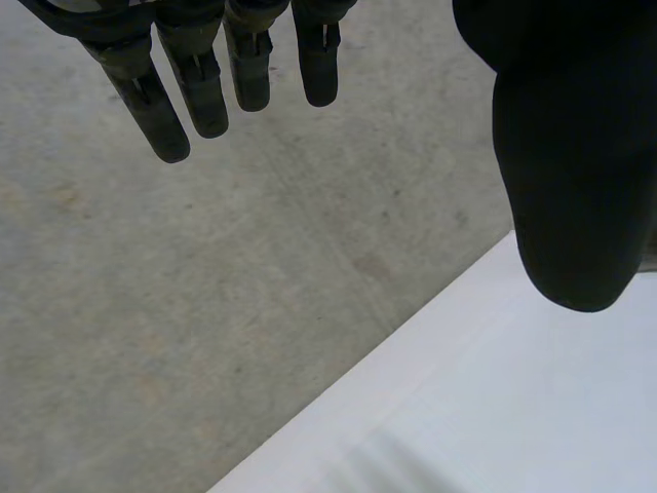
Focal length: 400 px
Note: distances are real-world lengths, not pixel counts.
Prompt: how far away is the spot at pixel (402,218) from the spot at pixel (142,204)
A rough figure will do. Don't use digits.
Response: Fifteen inches

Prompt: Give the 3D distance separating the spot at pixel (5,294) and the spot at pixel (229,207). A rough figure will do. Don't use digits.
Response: Eleven inches

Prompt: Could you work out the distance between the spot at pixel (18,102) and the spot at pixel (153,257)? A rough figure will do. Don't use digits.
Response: Ten inches

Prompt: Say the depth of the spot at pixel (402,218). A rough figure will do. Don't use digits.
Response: Twenty-five inches

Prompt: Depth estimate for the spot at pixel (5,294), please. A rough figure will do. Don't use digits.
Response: Nineteen inches

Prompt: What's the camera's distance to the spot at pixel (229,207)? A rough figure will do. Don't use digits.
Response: Twenty-two inches

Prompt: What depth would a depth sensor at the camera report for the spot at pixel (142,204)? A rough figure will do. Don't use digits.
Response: Twenty-one inches

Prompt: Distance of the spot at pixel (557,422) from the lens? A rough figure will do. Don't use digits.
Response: Eleven inches

